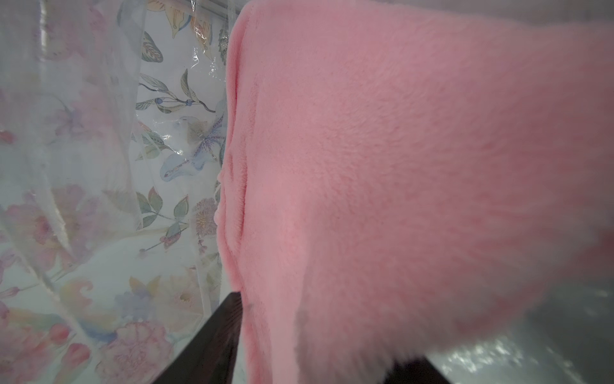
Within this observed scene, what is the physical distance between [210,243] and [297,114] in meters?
0.479

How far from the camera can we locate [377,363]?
0.080 m

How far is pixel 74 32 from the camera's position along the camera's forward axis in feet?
1.231

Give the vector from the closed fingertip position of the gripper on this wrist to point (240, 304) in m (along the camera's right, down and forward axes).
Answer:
(-0.027, -0.001, 0.000)

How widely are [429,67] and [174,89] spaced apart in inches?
20.41

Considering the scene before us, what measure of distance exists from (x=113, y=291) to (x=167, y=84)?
40.9cm

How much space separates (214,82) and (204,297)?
1.576 ft

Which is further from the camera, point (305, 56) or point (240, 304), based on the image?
point (305, 56)

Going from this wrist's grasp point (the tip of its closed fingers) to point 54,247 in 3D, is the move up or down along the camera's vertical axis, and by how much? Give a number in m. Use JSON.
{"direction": "down", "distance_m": 0.055}

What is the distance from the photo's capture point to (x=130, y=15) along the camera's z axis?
1.357 feet

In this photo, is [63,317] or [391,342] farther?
[63,317]

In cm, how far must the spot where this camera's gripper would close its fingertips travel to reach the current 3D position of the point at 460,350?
7.6

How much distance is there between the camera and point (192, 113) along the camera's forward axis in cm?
47.8

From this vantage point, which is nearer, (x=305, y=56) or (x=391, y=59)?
(x=391, y=59)

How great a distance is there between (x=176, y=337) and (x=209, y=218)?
0.875 feet

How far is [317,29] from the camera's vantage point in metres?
0.124

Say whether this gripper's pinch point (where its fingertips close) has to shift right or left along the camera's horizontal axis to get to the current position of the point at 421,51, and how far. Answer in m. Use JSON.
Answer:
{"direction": "right", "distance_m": 0.042}

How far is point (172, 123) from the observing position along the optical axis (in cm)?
46.2

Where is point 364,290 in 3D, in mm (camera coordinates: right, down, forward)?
(29, 45, 97)

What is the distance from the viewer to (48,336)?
38.8 centimetres

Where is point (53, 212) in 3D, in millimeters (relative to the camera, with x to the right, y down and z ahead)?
(-437, 48, 380)

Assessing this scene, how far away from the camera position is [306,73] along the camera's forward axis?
0.128 meters

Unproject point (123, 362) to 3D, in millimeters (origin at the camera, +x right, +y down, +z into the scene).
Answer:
(-371, 351, 452)

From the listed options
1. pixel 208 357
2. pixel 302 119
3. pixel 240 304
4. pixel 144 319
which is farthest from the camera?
pixel 144 319

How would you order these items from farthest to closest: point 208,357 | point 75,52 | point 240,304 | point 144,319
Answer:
point 144,319 > point 75,52 > point 240,304 > point 208,357

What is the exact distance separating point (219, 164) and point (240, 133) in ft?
1.005

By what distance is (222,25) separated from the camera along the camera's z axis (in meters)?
0.490
